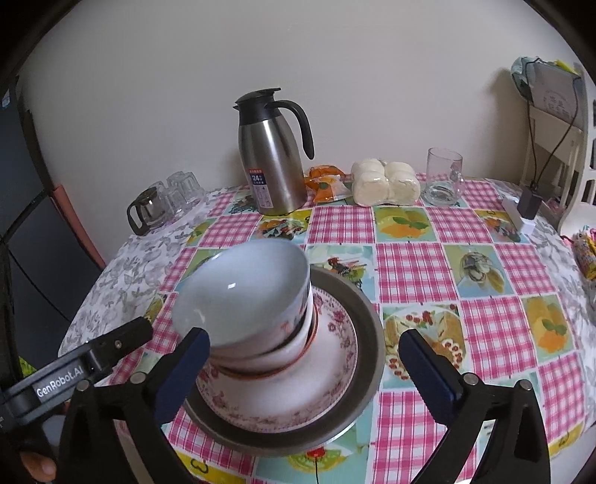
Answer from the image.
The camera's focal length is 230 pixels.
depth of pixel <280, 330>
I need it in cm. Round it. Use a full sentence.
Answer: In this image, the depth of pixel <280, 330> is roughly 14 centimetres.
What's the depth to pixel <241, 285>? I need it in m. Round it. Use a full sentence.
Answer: Relative to the camera, pixel <241, 285> sits at a depth of 0.19 metres.
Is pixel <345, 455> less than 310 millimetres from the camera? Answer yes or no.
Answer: Yes
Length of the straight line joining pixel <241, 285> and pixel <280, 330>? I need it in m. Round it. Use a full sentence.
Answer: distance from pixel <241, 285> to pixel <280, 330> is roughly 0.07 metres
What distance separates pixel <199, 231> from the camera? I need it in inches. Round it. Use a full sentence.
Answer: Along the camera's viewing axis, pixel <199, 231> is 20 inches out.
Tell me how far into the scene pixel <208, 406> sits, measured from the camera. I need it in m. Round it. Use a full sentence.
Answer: In this image, the depth of pixel <208, 406> is roughly 0.18 metres.
